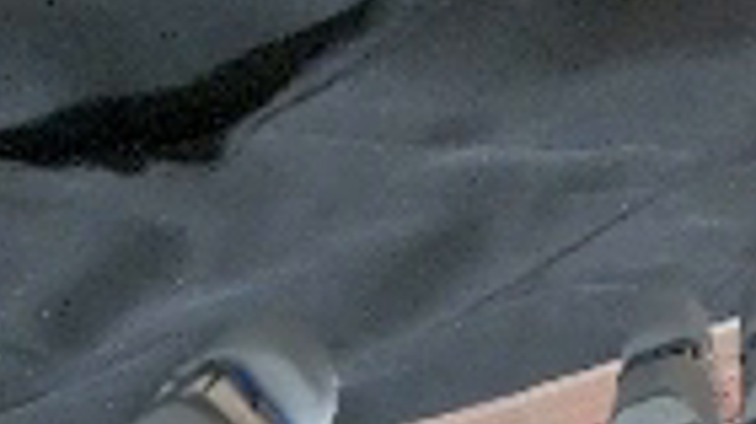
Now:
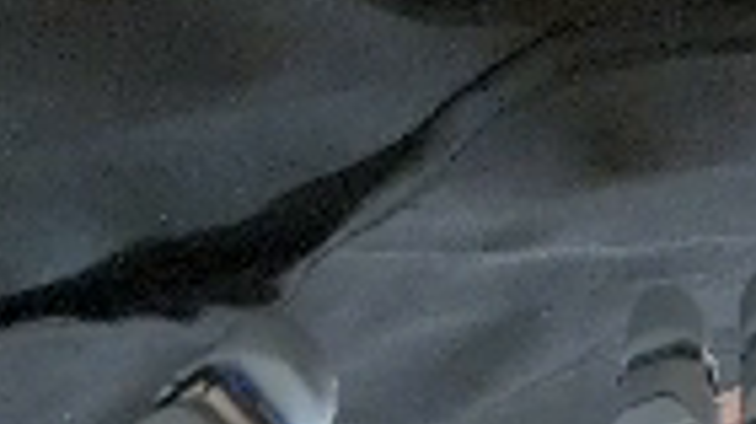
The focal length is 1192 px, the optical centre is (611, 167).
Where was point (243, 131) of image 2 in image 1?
out of view
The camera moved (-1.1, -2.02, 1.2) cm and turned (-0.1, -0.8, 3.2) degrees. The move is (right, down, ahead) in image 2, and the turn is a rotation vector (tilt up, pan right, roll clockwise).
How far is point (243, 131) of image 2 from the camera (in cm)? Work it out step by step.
In image 1: out of view, so can't triangulate
Estimated depth: about 19.8 cm
